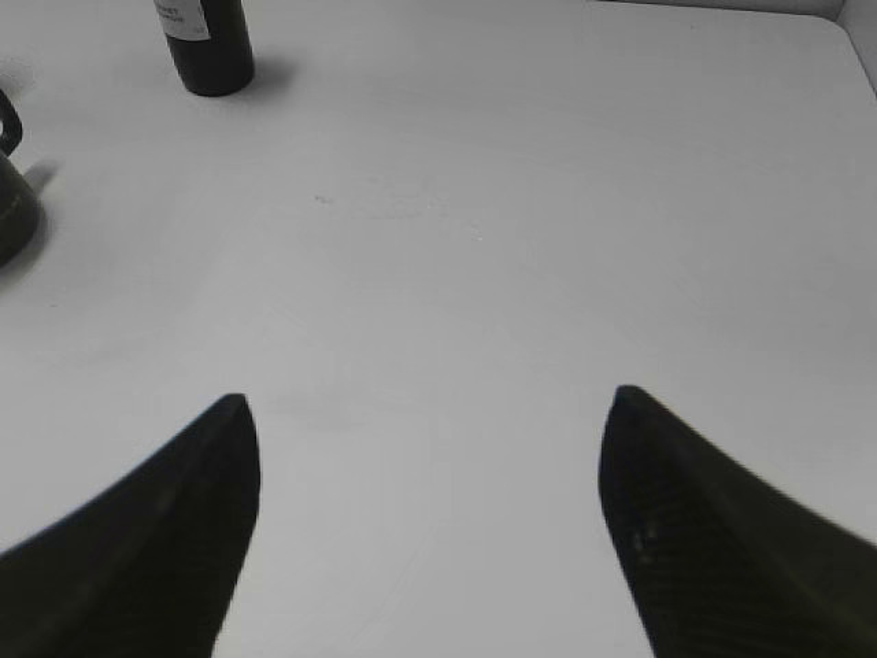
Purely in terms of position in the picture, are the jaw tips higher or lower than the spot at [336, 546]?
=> higher
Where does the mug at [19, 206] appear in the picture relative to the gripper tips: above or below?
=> above
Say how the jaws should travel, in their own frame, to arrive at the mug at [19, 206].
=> left: 9.4 inches; down: 1.6 inches; forward: 11.6 inches
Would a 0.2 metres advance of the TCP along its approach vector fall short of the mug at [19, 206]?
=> yes
